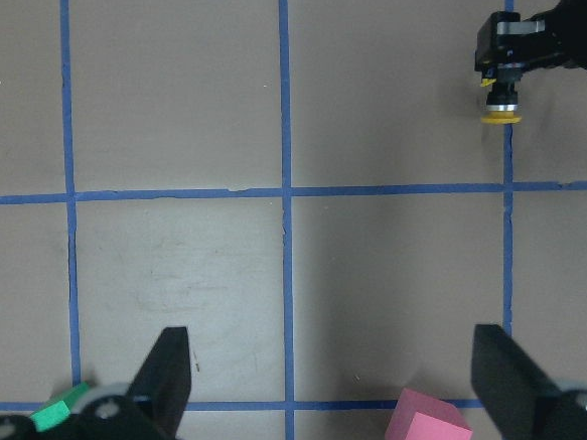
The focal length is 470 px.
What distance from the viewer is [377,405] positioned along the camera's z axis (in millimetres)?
518

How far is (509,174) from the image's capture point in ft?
1.656

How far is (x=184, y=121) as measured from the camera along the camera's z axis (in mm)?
513

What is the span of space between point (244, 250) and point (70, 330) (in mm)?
215

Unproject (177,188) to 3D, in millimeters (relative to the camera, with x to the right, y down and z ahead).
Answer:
(-127, -34, 516)

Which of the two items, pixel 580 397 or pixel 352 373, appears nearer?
pixel 580 397

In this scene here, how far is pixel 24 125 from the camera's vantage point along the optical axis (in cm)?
51.9

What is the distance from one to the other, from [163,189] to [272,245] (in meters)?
0.134

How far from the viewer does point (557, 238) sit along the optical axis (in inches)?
19.91

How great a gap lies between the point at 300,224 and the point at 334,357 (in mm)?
152

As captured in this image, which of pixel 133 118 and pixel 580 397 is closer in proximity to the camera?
pixel 580 397

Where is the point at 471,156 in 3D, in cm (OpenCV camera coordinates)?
(19.1, -6.8, 50.5)

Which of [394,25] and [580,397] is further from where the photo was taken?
[394,25]

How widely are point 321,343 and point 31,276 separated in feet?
1.086

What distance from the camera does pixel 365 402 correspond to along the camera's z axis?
51.8 centimetres

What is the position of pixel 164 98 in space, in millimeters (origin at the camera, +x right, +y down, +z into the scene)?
(-140, -132, 513)

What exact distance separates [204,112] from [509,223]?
0.351 meters

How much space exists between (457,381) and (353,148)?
27.9cm

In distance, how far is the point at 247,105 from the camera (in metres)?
0.510

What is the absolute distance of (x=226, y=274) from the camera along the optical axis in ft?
1.700

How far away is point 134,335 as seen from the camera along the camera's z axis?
0.524m
